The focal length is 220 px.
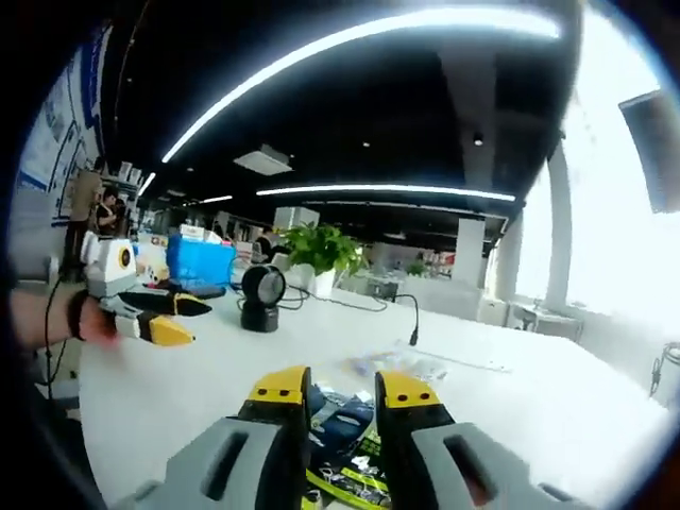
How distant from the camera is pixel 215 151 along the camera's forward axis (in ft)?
11.36

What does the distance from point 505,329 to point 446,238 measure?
488.4cm

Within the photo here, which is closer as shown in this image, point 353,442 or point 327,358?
point 353,442

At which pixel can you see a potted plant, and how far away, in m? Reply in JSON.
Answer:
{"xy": [319, 249], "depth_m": 0.886}

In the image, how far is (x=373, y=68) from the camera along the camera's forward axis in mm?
1584

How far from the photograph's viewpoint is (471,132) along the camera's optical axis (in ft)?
7.04

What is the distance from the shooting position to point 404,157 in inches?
123.02

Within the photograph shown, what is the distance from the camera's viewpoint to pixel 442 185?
3.63 m

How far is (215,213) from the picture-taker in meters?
5.44

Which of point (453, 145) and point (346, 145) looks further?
point (346, 145)

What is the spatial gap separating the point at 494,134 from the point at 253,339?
3017 millimetres

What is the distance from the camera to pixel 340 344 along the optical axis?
17.30 inches

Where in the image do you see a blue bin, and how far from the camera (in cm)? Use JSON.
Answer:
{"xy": [200, 264], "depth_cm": 57.9}

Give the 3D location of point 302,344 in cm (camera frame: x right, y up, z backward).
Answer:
(-9.8, -15.6, -39.8)

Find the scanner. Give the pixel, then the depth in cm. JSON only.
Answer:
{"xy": [260, 298], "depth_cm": 40.4}

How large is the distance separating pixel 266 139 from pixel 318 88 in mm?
1555

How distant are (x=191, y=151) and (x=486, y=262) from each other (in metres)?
7.61

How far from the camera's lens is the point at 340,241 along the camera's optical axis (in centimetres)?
89.0

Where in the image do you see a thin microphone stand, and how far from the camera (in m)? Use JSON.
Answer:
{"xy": [414, 338], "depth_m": 0.495}

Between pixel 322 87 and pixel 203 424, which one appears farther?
pixel 322 87

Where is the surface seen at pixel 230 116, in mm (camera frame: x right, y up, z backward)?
(-1840, 2161, -2437)
